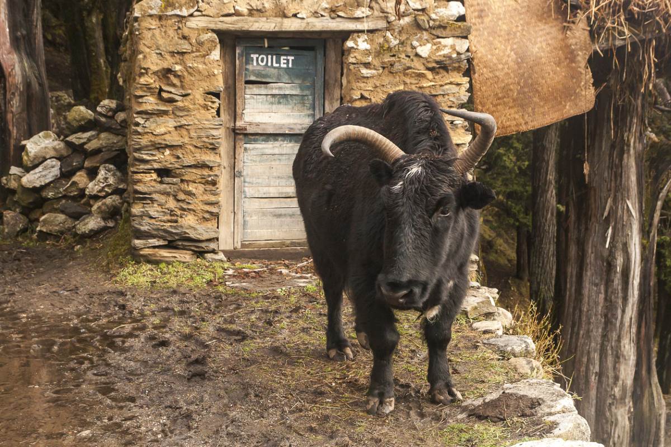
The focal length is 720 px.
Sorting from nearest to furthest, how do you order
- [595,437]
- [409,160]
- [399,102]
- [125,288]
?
[409,160] < [399,102] < [125,288] < [595,437]

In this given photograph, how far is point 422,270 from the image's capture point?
3.73m

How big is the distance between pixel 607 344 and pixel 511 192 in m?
3.25

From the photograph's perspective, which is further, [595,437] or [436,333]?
[595,437]

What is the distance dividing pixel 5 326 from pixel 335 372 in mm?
2922

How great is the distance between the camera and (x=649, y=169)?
10.8 meters

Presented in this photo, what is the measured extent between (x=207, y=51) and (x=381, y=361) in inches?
175

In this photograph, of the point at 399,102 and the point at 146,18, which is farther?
the point at 146,18

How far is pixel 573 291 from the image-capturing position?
29.5ft

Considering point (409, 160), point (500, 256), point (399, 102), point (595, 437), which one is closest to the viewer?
point (409, 160)

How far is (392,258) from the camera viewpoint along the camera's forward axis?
3736 mm

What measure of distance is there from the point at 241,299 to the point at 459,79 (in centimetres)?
331

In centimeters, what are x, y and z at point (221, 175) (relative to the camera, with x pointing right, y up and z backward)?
(-129, 54, -810)

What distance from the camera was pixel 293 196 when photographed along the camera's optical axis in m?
8.43

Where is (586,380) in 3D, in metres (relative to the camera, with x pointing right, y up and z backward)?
(3.08, -1.93, -8.80)

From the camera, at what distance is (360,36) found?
7.68 m

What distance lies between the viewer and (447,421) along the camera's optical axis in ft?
13.8

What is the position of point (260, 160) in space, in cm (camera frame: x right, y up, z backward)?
(-87, 73, -830)

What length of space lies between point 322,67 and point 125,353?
4297mm

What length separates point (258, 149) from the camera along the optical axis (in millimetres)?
8281

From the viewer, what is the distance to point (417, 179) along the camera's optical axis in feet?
12.5

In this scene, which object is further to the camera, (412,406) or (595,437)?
(595,437)

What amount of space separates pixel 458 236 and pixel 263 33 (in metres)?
4.45
